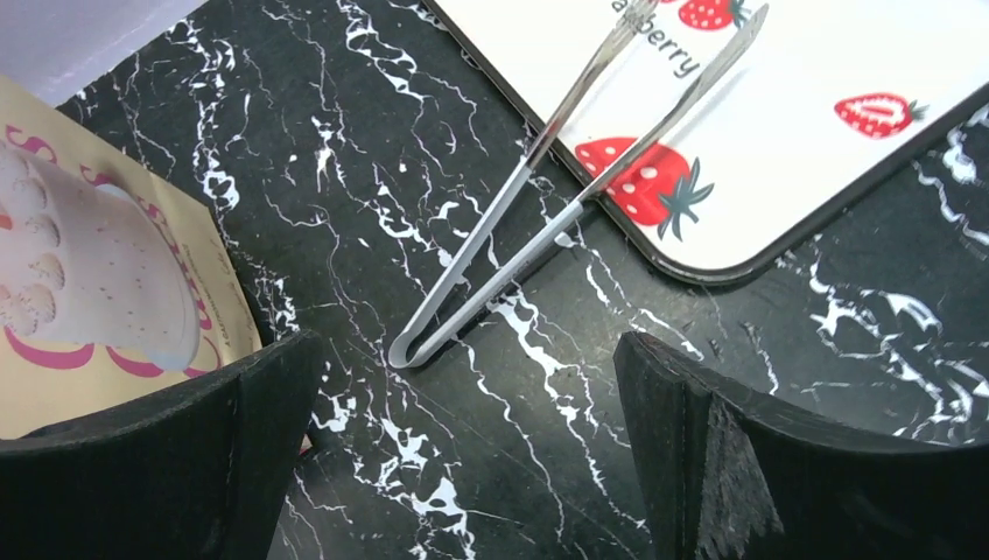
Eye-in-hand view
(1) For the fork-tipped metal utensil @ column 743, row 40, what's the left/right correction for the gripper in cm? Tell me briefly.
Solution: Should be 17.0 cm to the right.
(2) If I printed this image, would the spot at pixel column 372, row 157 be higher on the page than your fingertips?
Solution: Yes.
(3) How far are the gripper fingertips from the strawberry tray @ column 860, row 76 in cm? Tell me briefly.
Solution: About 30.6 cm.
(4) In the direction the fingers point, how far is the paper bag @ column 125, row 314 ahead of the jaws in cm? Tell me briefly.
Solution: Approximately 5.8 cm.
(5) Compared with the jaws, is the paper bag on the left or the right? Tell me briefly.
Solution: Left.
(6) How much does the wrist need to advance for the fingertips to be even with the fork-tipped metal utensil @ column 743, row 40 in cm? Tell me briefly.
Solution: 23.7 cm forward.
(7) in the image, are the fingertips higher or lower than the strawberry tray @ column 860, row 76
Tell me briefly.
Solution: The fingertips are lower in the image.
